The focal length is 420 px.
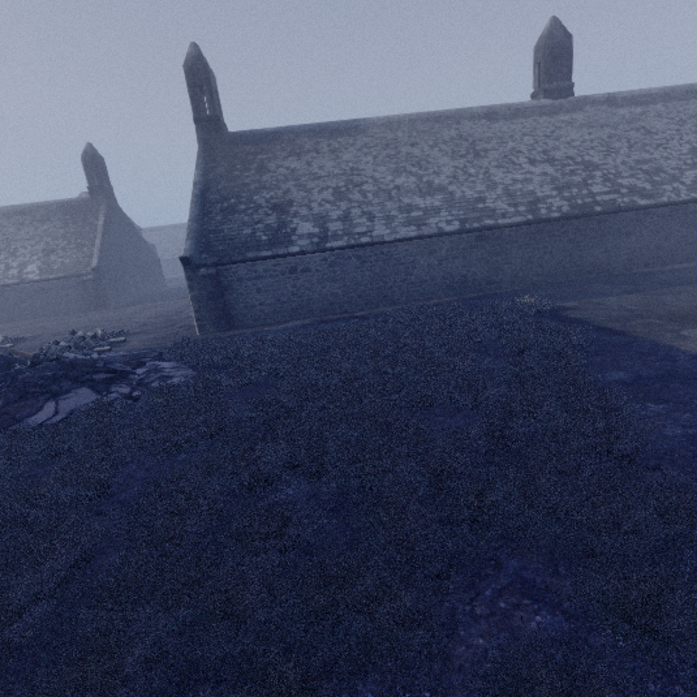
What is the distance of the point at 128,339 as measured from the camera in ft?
62.9

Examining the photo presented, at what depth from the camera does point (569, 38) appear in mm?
22352

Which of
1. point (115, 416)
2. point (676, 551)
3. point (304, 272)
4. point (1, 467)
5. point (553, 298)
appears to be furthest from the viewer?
point (304, 272)

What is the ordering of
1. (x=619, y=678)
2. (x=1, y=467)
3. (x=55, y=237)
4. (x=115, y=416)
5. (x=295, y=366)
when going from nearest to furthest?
1. (x=619, y=678)
2. (x=1, y=467)
3. (x=115, y=416)
4. (x=295, y=366)
5. (x=55, y=237)

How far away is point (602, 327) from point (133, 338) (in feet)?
61.0

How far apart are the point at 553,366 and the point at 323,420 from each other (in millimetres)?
4571

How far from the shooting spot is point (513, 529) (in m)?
4.38

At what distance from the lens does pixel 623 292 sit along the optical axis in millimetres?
15067

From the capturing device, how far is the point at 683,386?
23.8ft

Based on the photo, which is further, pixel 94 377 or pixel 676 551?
pixel 94 377

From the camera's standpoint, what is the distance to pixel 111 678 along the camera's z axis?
10.8 ft

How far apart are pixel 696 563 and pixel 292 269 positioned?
16.1 metres

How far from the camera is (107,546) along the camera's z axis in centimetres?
530

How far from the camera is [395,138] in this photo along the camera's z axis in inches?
847

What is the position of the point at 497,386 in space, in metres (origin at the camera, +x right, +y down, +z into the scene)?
(2.79, 0.71, 7.73)

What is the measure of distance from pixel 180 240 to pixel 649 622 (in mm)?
85923

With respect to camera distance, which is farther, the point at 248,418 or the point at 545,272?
the point at 545,272

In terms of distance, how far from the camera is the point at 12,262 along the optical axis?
33.0m

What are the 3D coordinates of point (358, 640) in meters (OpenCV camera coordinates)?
(0.08, 2.27, 3.24)

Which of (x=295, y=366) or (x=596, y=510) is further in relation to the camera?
(x=295, y=366)

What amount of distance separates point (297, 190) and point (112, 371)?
1165 centimetres

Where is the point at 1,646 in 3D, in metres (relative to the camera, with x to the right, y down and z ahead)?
(-3.06, 2.64, 3.79)

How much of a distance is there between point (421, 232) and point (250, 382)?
1082 cm
